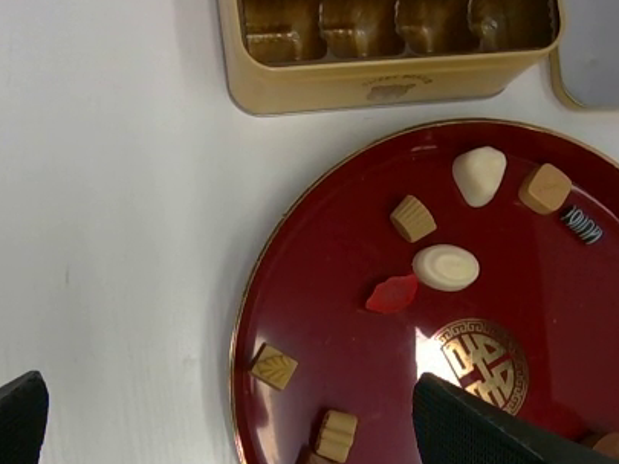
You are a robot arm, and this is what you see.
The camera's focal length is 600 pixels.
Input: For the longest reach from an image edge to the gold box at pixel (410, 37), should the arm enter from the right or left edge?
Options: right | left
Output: left
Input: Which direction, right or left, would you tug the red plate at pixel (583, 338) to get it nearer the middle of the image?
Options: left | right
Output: left
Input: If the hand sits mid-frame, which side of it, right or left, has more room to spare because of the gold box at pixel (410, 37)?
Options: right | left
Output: left
